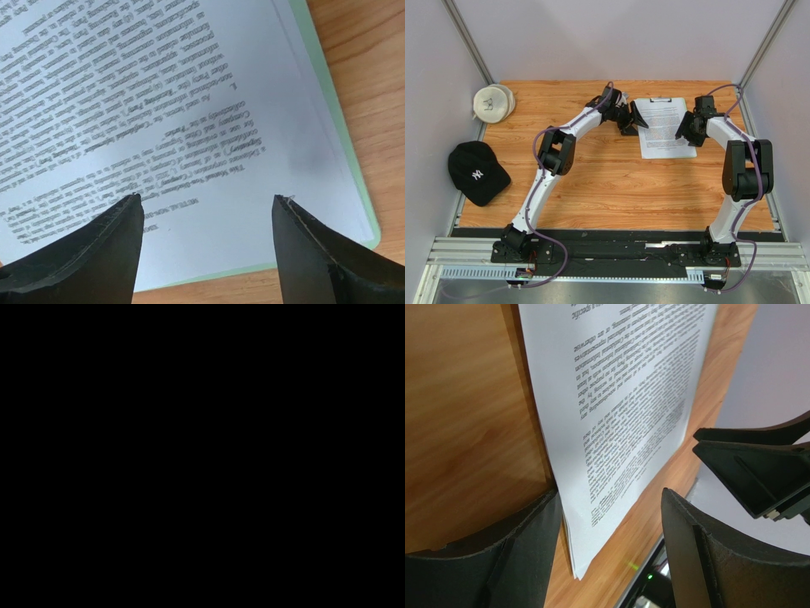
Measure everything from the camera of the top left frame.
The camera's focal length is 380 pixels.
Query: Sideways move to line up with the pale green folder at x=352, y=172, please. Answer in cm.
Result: right 6.3 centimetres
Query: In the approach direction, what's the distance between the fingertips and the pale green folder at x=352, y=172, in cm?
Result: 1.8 centimetres
